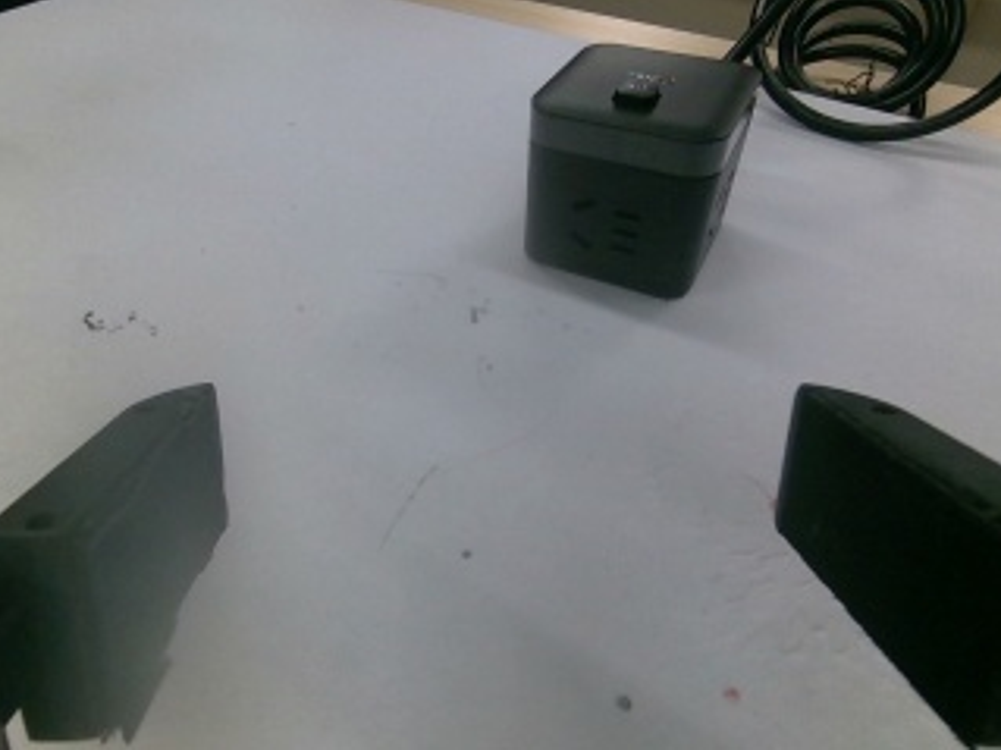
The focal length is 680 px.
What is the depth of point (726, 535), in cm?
16.2
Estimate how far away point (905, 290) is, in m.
0.22
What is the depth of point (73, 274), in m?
0.25
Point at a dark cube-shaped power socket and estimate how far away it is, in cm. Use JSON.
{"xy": [638, 167], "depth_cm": 19.8}
